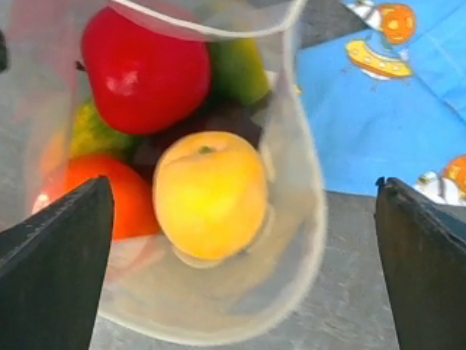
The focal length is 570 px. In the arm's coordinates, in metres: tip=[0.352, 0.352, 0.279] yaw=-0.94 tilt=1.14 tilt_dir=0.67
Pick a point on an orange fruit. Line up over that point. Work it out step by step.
Orange fruit: pixel (135, 217)
Where the gripper would land: (265, 224)
Error right in the picture ~ -0.070 m
Error up in the picture ~ 0.006 m
Picture right, in the arm's axes = (cos(yaw), sin(yaw)) = (cos(-0.94), sin(-0.94)) = (0.590, -0.808)
Picture up, in the arm's axes = (-sin(yaw), cos(yaw)) = (0.808, 0.590)
Move = error right * picture right + error up * picture up = -0.070 * (0.590, -0.808) + 0.006 * (0.808, 0.590) = (-0.036, 0.060) m
Target = tip + move = (0.352, 0.352) + (-0.036, 0.060) = (0.316, 0.412) m
Length of the move = sqrt((-0.036)**2 + 0.060**2) = 0.070 m
Lined up to begin with (within 0.02 m)? 0.070 >= 0.02, so no
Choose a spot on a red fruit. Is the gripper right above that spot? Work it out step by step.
Red fruit: pixel (148, 76)
Where the gripper would land: (265, 224)
Error right in the picture ~ -0.063 m
Error up in the picture ~ 0.081 m
Picture right, in the arm's axes = (cos(yaw), sin(yaw)) = (cos(-0.94), sin(-0.94)) = (0.590, -0.808)
Picture up, in the arm's axes = (-sin(yaw), cos(yaw)) = (0.808, 0.590)
Move = error right * picture right + error up * picture up = -0.063 * (0.590, -0.808) + 0.081 * (0.808, 0.590) = (0.028, 0.099) m
Target = tip + move = (0.352, 0.352) + (0.028, 0.099) = (0.380, 0.451) m
Length of the move = sqrt(0.028**2 + 0.099**2) = 0.103 m
Lined up (within 0.02 m)? 0.103 >= 0.02, so no
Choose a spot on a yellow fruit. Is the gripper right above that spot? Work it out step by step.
Yellow fruit: pixel (209, 180)
Where the gripper would land: (265, 224)
Error right in the picture ~ -0.026 m
Error up in the picture ~ 0.020 m
Picture right, in the arm's axes = (cos(yaw), sin(yaw)) = (cos(-0.94), sin(-0.94)) = (0.590, -0.808)
Picture up, in the arm's axes = (-sin(yaw), cos(yaw)) = (0.808, 0.590)
Move = error right * picture right + error up * picture up = -0.026 * (0.590, -0.808) + 0.020 * (0.808, 0.590) = (0.001, 0.033) m
Target = tip + move = (0.352, 0.352) + (0.001, 0.033) = (0.353, 0.385) m
Length of the move = sqrt(0.001**2 + 0.033**2) = 0.033 m
Lined up (within 0.02 m)? 0.033 >= 0.02, so no
